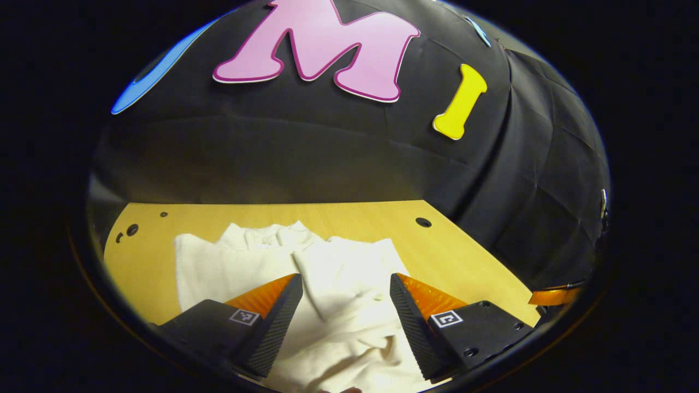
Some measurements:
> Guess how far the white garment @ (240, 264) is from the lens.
21.1cm
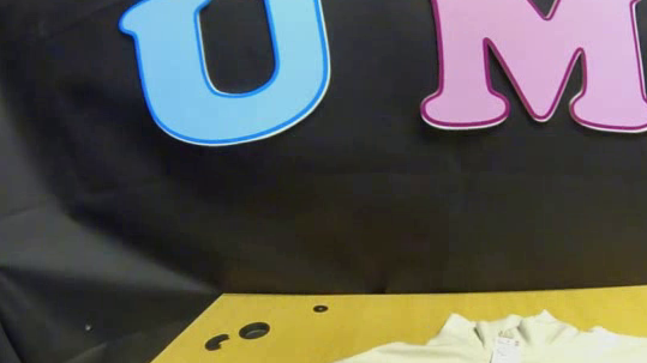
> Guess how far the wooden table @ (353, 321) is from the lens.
55.0cm
